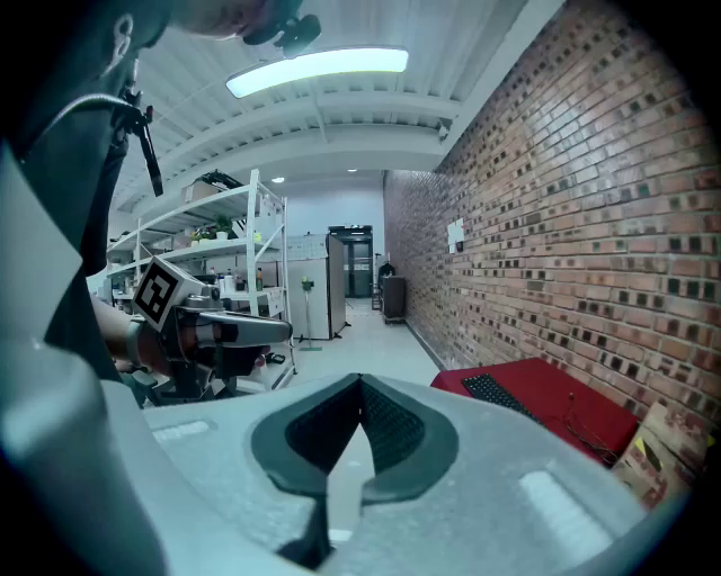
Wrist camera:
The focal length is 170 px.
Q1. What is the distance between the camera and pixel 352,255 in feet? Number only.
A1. 18.1

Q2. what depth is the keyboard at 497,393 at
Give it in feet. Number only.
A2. 1.4

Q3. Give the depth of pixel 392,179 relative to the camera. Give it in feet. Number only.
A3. 14.0

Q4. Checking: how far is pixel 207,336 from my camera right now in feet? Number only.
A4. 0.5

